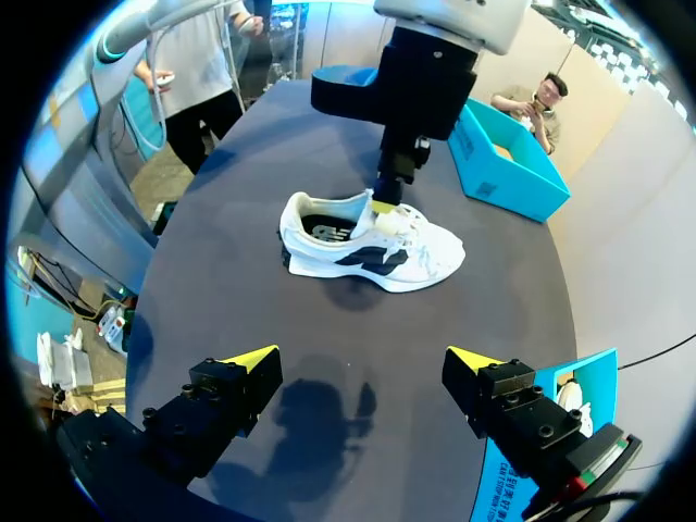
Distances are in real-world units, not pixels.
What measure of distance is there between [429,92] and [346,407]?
0.352 meters

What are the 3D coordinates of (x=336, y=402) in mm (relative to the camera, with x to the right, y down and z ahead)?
(-37, 186, 273)

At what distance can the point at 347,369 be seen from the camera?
29.6cm

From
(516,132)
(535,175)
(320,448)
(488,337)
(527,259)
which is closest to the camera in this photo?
(320,448)

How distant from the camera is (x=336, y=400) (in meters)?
0.274

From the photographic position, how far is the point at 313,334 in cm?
31.0

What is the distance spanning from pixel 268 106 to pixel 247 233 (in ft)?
1.692

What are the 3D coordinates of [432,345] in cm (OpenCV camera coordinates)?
(10.7, 12.1, 32.9)

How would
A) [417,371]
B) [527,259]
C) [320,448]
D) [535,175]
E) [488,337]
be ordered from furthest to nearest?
[527,259] > [535,175] > [488,337] > [417,371] > [320,448]

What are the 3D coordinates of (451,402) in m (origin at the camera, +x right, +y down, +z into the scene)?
(0.138, 0.211, 0.293)

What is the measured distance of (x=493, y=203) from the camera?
499 millimetres

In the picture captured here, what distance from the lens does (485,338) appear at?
34.7cm

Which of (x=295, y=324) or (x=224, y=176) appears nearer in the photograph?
(x=295, y=324)

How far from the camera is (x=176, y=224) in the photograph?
0.340 meters

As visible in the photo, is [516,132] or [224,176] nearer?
[224,176]

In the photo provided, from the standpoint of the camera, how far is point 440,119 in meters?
0.130

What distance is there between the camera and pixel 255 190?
40.0cm

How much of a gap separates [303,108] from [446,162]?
0.458 m

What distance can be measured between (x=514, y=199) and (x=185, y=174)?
6.860 feet

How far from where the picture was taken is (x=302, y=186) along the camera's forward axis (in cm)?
42.1

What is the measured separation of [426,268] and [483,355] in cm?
18.6

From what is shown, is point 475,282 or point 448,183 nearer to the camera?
point 475,282

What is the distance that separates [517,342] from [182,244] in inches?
26.04
